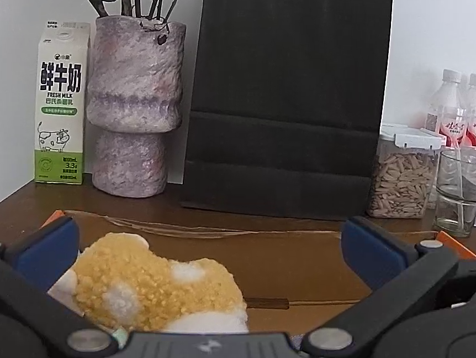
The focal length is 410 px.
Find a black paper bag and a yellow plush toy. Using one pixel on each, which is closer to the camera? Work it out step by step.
Black paper bag: pixel (286, 108), depth: about 52.0 cm
Yellow plush toy: pixel (117, 283), depth: about 20.3 cm
Compare the depths: 20.3 < 52.0
Answer: yellow plush toy
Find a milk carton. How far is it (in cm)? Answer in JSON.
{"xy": [62, 71], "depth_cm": 53.9}
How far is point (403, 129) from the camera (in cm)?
58.1
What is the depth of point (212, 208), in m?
0.534
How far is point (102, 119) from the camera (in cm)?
52.3
